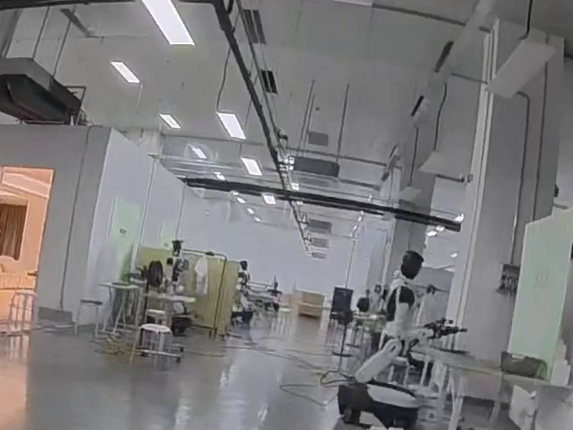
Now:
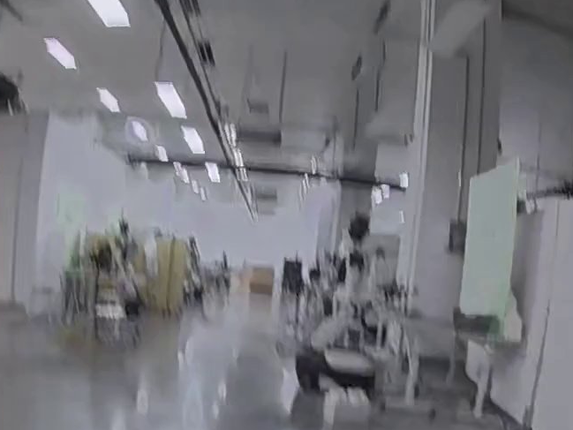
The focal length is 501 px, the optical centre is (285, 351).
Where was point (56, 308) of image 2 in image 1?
[103, 320]
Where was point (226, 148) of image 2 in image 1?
[283, 176]
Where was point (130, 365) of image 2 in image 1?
[172, 383]
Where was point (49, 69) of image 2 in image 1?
[112, 85]
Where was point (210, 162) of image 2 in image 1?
[267, 188]
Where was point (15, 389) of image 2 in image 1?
[54, 397]
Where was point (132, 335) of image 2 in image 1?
[177, 353]
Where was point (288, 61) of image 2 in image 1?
[349, 92]
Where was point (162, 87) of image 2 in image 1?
[224, 112]
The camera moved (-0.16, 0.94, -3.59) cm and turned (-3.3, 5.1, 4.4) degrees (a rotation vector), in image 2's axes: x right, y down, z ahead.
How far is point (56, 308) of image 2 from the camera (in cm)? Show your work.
In image 1: (103, 320)
Lens distortion: too large to triangulate
Depth by eye ≈ 671.3 cm
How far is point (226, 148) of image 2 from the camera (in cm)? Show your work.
In image 1: (283, 176)
Lens distortion: too large to triangulate
Depth by eye ≈ 735.1 cm
